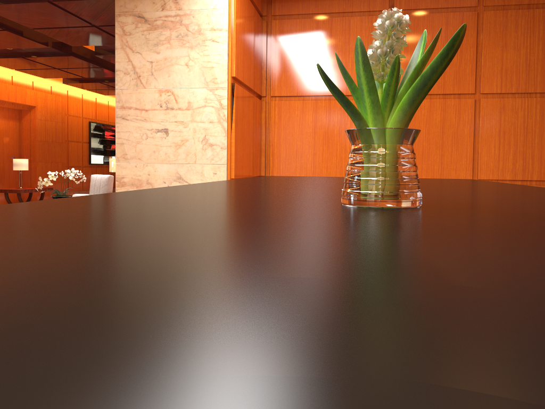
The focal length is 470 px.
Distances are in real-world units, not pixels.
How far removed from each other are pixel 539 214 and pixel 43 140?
574 inches

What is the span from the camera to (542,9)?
4.27 m

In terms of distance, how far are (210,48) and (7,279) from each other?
366 cm

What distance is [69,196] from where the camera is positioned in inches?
303

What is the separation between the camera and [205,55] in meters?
3.68

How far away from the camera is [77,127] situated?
50.0 ft

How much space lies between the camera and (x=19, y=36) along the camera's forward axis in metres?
7.84

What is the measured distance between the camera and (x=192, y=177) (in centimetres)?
374

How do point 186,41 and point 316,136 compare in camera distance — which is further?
point 316,136

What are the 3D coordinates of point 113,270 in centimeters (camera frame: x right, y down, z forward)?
(-8, 4, 23)

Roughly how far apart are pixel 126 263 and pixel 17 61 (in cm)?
1120

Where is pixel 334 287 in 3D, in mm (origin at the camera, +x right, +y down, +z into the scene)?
(27, 44, 204)

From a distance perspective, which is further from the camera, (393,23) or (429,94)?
(429,94)

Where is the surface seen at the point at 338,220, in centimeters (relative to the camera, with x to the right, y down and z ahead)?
(6, 3, 45)

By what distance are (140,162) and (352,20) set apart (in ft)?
7.99

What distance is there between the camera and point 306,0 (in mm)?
4634

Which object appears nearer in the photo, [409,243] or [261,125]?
[409,243]

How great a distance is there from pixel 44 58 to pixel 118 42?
22.0 feet

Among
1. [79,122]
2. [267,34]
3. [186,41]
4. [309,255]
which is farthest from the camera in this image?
[79,122]

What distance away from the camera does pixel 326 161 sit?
4662 millimetres

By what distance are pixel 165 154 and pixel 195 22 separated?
3.49 ft

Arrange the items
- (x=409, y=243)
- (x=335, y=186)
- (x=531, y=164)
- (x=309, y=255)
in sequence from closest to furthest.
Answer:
(x=309, y=255) < (x=409, y=243) < (x=335, y=186) < (x=531, y=164)

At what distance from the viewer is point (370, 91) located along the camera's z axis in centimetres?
60
